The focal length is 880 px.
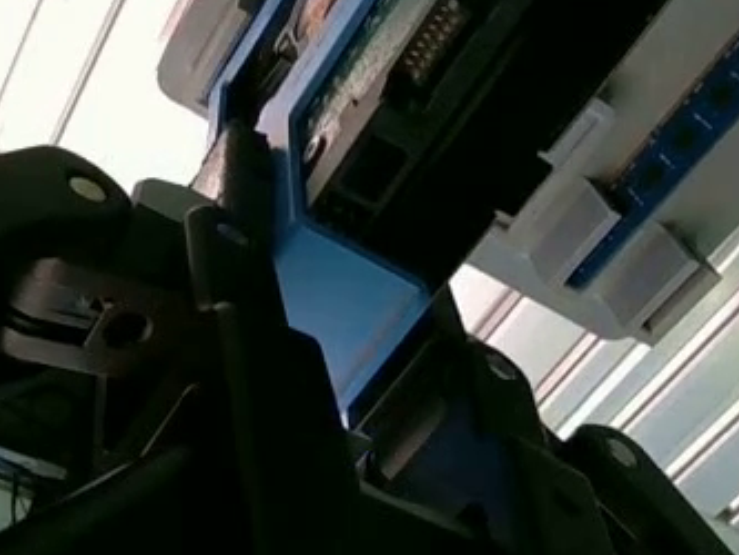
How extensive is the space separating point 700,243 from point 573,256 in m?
0.06

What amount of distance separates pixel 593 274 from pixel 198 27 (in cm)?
15.4

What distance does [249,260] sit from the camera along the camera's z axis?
0.11 metres

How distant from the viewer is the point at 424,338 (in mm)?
139

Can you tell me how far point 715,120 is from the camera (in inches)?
11.42

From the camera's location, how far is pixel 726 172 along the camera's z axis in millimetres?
322

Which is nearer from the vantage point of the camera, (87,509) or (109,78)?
(87,509)

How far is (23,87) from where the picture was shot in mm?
289

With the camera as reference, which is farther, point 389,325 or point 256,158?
point 256,158

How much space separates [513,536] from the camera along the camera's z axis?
0.311 feet

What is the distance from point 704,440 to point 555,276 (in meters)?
0.14

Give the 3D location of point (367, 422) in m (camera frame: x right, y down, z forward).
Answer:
(-0.001, 0.023, 0.140)

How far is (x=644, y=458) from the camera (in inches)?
5.09

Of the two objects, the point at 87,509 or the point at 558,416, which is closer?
the point at 87,509

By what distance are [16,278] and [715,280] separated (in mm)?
271

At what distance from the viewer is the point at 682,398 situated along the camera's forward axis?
1.256 feet

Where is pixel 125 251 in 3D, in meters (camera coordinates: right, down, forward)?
(-0.031, -0.003, 0.110)

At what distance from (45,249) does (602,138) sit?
0.24 m

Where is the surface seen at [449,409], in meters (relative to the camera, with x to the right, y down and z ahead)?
(0.011, 0.018, 0.125)

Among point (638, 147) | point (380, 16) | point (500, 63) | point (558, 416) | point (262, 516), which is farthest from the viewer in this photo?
point (558, 416)

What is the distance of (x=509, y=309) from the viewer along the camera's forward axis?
0.35 metres

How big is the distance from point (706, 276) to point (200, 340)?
257mm

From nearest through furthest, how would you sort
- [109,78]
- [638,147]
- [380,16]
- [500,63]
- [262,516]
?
[262,516] → [500,63] → [380,16] → [109,78] → [638,147]
